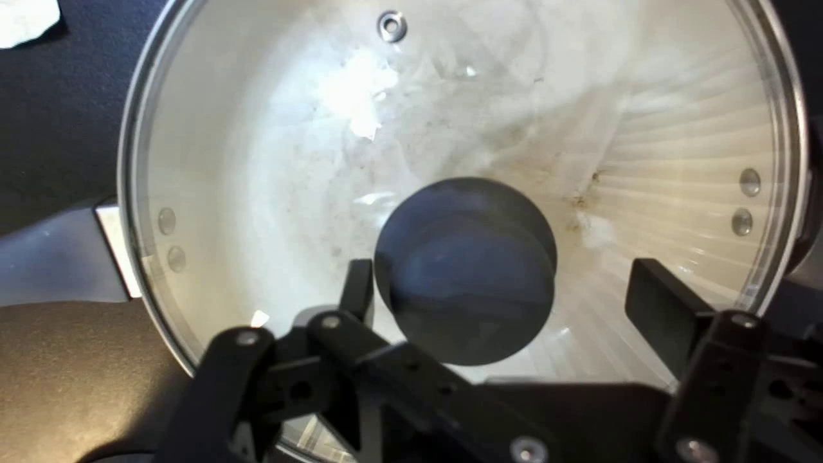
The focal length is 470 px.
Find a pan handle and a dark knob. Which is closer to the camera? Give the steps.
Pan handle: pixel (60, 257), depth ~ 20.9 cm
Dark knob: pixel (466, 270), depth ~ 15.3 cm
Comparison: 15.3 < 20.9
Closer: dark knob
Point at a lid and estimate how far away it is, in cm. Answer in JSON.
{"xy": [460, 152], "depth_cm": 25.0}
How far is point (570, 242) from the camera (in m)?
0.257
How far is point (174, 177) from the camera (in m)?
0.209
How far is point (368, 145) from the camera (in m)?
0.250
